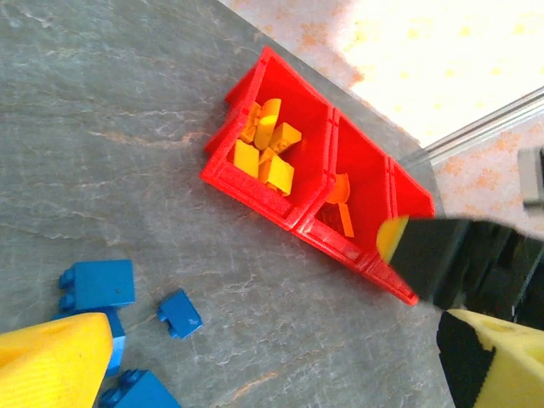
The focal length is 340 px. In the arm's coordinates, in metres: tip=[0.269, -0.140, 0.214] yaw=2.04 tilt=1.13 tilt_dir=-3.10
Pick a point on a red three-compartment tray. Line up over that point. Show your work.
Red three-compartment tray: pixel (333, 148)
Going straight down, the gripper lands at: (79, 366)
Error right in the picture: about 0.199 m
Error up in the picture: about 0.240 m
Picture right, in the arm's axes = (cos(yaw), sin(yaw)) = (cos(2.04), sin(2.04)) = (-0.452, 0.892)
Picture up, in the arm's axes = (-sin(yaw), cos(yaw)) = (-0.892, -0.452)
Move = error right * picture right + error up * picture up = 0.199 * (-0.452, 0.892) + 0.240 * (-0.892, -0.452) = (-0.304, 0.069) m
Goal = tip + move = (0.269, -0.140) + (-0.304, 0.069) = (-0.035, -0.071) m
Distance to move = sqrt((-0.304)^2 + 0.069^2) = 0.312 m
Lined up to begin with (within 0.02 m)? 0.312 >= 0.02, so no
